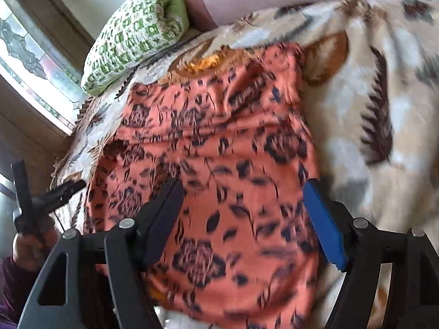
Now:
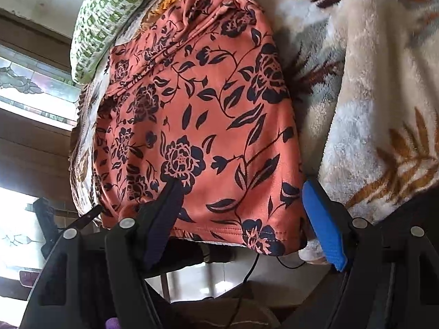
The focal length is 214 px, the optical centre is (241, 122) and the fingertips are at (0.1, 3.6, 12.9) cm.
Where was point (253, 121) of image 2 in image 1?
[282, 259]
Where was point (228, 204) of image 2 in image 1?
[242, 314]
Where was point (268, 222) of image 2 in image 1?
out of view
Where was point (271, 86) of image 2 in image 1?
[308, 239]
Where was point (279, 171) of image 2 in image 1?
[294, 304]
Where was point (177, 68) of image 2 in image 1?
[211, 166]
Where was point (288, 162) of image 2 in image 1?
[304, 301]
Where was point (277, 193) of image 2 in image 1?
[287, 318]
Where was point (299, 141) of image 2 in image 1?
[314, 283]
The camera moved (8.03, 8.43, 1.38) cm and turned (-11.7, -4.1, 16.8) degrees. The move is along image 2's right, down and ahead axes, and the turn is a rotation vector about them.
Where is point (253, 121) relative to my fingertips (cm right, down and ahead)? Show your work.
Same point in image 1: (282, 259)
Lens distortion: too large to triangulate
Estimated depth ≈ 19.2 cm
Right of the camera = (x − centre x) × depth ÷ focal length = (253 − 241) × 19.2 ÷ 214 = 1.1 cm
Down from the camera = (y − centre y) × depth ÷ focal length = (121 − 122) × 19.2 ÷ 214 = -0.1 cm
Offset = (right, down, depth) − fingertips = (1.1, -0.1, 19.2) − (0.1, 3.6, 12.9) = (1.0, -3.7, 6.3) cm
Is that point where the fingertips would close? no
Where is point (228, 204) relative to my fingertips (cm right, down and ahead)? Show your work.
Same point in image 1: (242, 314)
Lens distortion: too large to triangulate
Estimated depth ≈ 17.6 cm
Right of the camera ≈ -1.1 cm
Down from the camera ≈ 7.1 cm
Offset = (right, down, depth) − fingertips = (-1.1, 7.1, 17.6) − (0.1, 3.6, 12.9) = (-1.2, 3.5, 4.7) cm
Is that point where the fingertips would close? no
